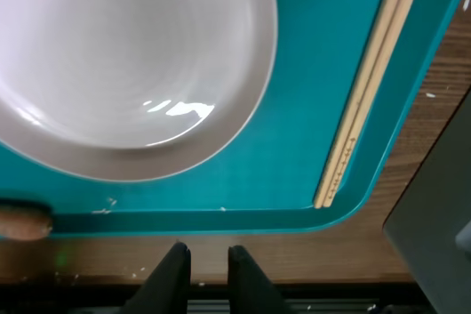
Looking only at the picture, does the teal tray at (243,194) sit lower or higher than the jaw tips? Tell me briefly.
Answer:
The teal tray at (243,194) is higher in the picture.
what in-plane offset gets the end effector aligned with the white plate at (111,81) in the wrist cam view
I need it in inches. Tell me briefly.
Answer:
Go 2.4 inches left and 1.3 inches up.
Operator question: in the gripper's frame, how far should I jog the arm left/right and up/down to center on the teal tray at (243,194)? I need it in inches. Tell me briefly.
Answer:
Move the gripper 1.1 inches right and 2.6 inches down.
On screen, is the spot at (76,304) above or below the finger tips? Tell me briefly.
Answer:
The spot at (76,304) appears below the finger tips in the photo.
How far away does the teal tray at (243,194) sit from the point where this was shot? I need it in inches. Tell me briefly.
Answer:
I'd estimate 9.8 inches.
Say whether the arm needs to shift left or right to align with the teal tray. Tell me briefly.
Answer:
Right, as far as I can tell.
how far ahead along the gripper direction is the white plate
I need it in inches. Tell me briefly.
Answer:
Something like 4.4 inches.
